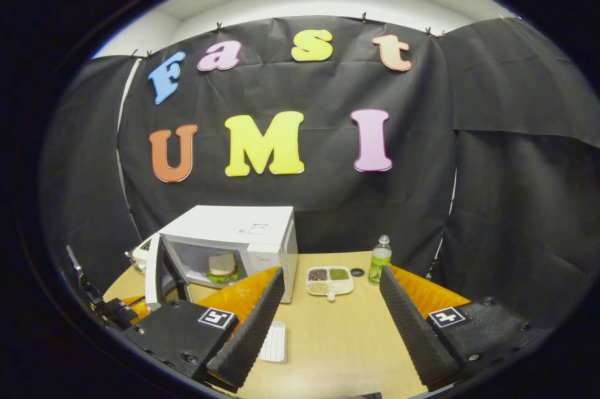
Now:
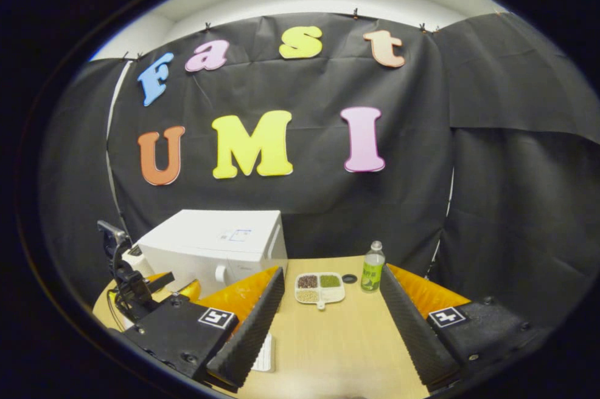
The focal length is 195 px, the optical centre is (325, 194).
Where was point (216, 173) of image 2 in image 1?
[228, 171]
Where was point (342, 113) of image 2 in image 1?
[352, 114]
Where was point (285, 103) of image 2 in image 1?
[296, 104]
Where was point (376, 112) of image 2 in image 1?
[385, 114]
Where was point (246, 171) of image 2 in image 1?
[259, 169]
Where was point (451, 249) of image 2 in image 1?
[454, 247]
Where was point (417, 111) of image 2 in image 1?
[422, 114]
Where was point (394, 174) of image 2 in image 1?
[400, 174]
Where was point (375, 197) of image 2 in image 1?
[382, 196]
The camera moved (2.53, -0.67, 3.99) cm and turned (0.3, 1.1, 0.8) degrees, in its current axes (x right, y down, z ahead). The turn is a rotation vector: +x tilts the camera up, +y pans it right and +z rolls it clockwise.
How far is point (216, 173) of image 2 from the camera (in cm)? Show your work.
Match in image 1: (228, 171)
Lens distortion: too large to triangulate
Depth ≈ 76.9 cm
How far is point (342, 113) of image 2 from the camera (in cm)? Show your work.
Match in image 1: (352, 114)
Lens distortion: too large to triangulate
Depth ≈ 73.8 cm
